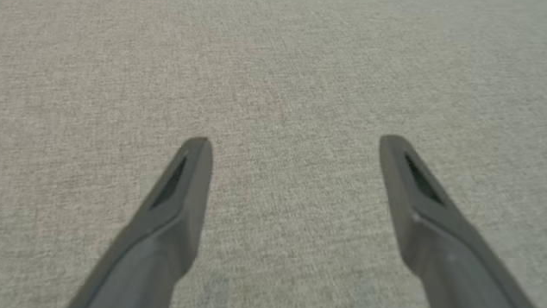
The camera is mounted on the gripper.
What depth would a depth sensor at the camera report for pixel [352, 151] (inches)?
7.3

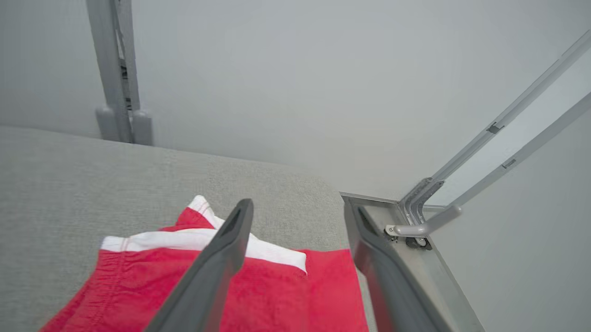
What depth would a depth sensor at the camera report for the grey metal bracket at [418, 229] (inches)?
34.2

